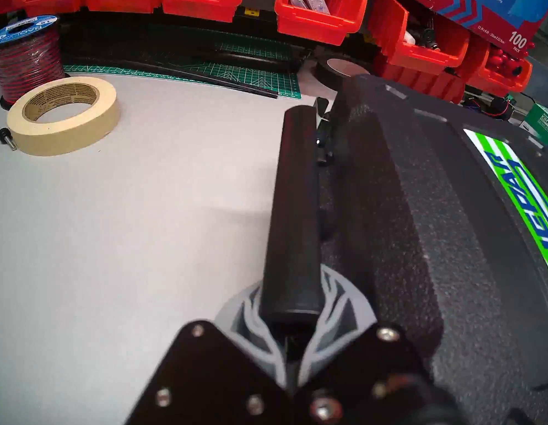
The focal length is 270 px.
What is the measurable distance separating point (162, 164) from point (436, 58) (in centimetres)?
36.2

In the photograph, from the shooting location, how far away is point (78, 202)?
202mm

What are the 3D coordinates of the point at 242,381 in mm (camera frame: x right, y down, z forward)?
(-8, 41, 62)

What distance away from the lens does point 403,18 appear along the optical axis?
281 millimetres

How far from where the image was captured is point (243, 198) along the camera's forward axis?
0.769 feet

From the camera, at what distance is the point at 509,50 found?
29.0cm

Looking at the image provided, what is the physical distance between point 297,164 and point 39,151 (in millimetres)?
248

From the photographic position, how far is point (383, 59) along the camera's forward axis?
1.377 ft

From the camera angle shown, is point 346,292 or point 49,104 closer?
point 346,292

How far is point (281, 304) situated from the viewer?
8.8cm

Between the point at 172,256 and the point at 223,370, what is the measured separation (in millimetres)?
136

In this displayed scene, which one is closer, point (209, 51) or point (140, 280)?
point (140, 280)

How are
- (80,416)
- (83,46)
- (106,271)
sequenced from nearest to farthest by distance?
(80,416) → (106,271) → (83,46)

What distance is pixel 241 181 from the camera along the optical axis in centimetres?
24.8

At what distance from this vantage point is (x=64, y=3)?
9.91 inches

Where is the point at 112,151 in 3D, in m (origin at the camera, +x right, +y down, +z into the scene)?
(-0.152, -0.057, 0.243)

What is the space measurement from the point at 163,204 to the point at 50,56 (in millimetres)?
245

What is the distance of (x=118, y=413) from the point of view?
0.408ft

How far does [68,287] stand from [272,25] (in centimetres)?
56.6

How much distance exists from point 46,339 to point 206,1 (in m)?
0.34

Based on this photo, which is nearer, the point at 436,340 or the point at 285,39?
the point at 436,340

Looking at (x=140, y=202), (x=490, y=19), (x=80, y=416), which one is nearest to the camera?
(x=80, y=416)

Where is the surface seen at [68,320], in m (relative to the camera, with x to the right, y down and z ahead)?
(-0.126, 0.066, 0.149)
